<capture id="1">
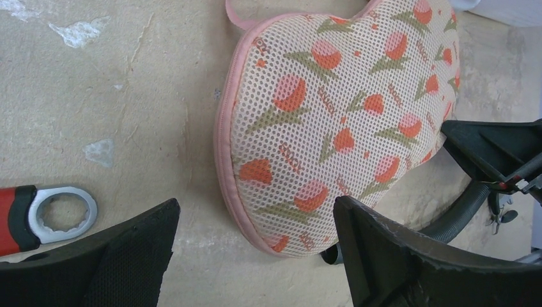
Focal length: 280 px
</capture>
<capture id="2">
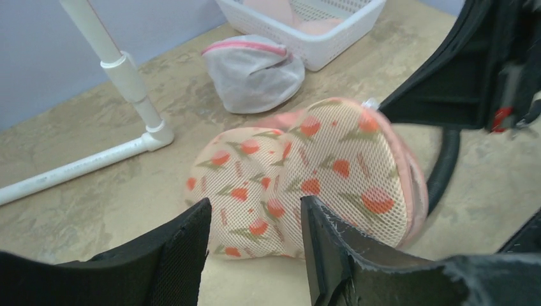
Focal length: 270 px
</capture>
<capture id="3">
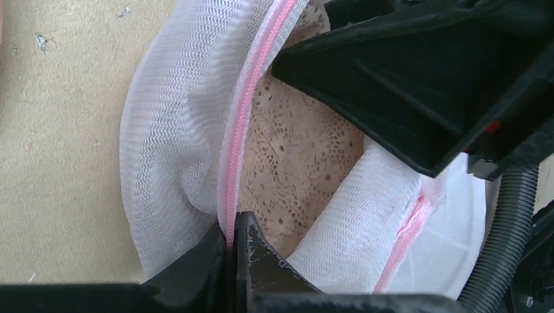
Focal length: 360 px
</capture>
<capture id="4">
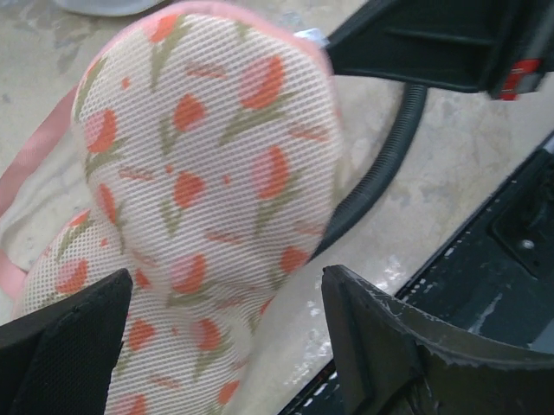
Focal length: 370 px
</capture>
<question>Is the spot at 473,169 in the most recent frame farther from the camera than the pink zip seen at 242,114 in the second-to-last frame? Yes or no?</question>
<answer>Yes</answer>
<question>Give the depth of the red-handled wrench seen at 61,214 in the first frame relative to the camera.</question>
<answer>0.155 meters</answer>
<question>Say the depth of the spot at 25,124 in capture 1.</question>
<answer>0.146 meters</answer>
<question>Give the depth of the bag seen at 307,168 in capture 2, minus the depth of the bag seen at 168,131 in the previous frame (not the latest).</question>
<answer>0.160 meters</answer>
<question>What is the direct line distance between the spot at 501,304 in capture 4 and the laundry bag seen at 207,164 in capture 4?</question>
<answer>0.316 meters</answer>
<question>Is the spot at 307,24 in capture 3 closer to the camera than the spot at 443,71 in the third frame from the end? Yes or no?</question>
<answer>Yes</answer>
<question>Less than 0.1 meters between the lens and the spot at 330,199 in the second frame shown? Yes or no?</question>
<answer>No</answer>
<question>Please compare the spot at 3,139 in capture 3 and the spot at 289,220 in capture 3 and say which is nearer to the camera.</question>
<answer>The spot at 3,139 in capture 3</answer>
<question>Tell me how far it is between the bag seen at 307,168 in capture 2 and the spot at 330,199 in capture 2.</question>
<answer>0.041 meters</answer>
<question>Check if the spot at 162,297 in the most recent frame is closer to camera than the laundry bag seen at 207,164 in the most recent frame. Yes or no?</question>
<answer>No</answer>
